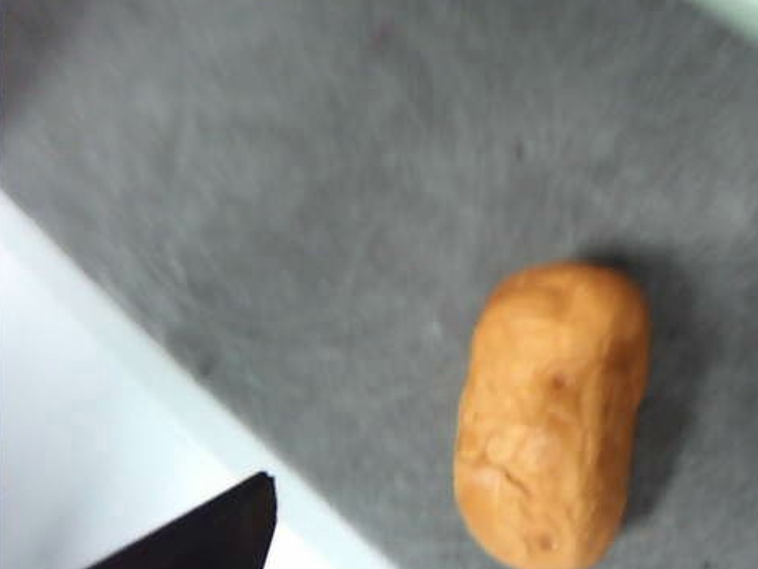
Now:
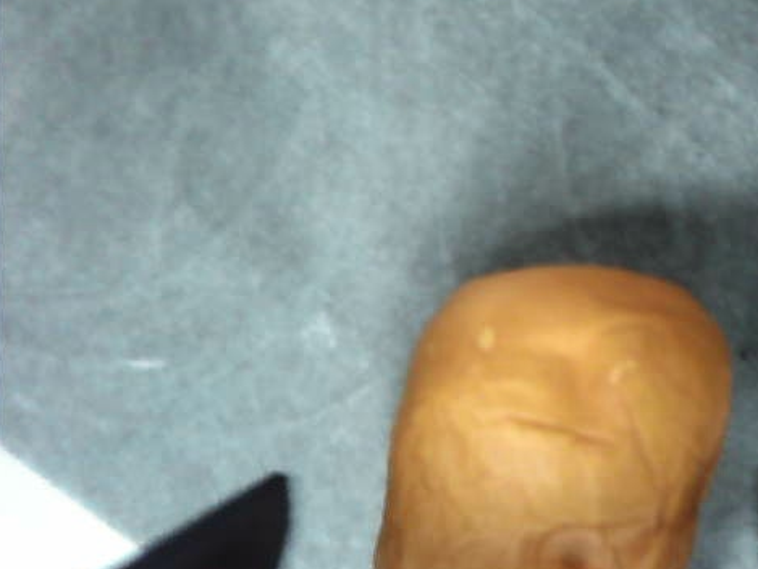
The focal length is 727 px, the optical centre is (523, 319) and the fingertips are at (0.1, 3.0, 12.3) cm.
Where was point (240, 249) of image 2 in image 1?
[395, 285]
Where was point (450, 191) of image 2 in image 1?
[509, 252]
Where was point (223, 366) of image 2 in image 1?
[375, 354]
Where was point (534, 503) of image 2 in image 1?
[538, 353]
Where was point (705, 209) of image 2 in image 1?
[645, 256]
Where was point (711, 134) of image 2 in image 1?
[646, 219]
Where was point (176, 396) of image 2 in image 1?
[344, 373]
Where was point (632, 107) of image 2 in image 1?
[606, 207]
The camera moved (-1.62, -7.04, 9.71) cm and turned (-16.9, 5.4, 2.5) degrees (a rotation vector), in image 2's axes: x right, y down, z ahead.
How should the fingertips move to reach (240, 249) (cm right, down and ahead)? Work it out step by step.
Same point in image 1: (395, 285)
Lens distortion: small
With the camera's turn undone = (395, 285) rotated by (16.9, -5.4, -2.5) degrees = (306, 65)
Shift in y = 65 - 249 = -184 px
Pixels from centre = 65 - 319 = -254 px
Depth = (focal length * move down - pixels from centre * move ahead) / shift = (727 * (-7.04) - (-254) * 9.71) / (-184) = (-5118.08 - (-2466.34)) / (-184) = -2651.74 / (-184) = 14.4 cm
Right of the camera = (x - centre x) * depth / focal length = (240 - 523) * 14.4 / 727 = -5.6 cm
Down from the camera = (y - centre y) * depth / focal length = (249 - 319) * 14.4 / 727 = -1.4 cm
Offset = (right, down, depth) - fingertips = (-5.6, -1.4, 14.4) - (0.1, 3.0, 12.3) = (-5.7, -4.4, 2.1) cm
Between the fingers? no
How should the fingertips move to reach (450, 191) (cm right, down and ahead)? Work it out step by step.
Same point in image 1: (509, 252)
Lens distortion: small
With the camera's turn undone = (509, 252) rotated by (16.9, -5.4, -2.5) degrees = (428, 24)
Shift in y = 24 - 191 = -167 px
Pixels from centre = 24 - 319 = -295 px
Depth = (focal length * move down - pixels from centre * move ahead) / shift = (727 * (-7.04) - (-295) * 9.71) / (-167) = (-5118.08 - (-2864.45)) / (-167) = -2253.63 / (-167) = 13.5 cm
Right of the camera = (x - centre x) * depth / focal length = (450 - 523) * 13.5 / 727 = -1.4 cm
Down from the camera = (y - centre y) * depth / focal length = (191 - 319) * 13.5 / 727 = -2.4 cm
Offset = (right, down, depth) - fingertips = (-1.4, -2.4, 13.5) - (0.1, 3.0, 12.3) = (-1.5, -5.4, 1.2) cm
Between the fingers? no
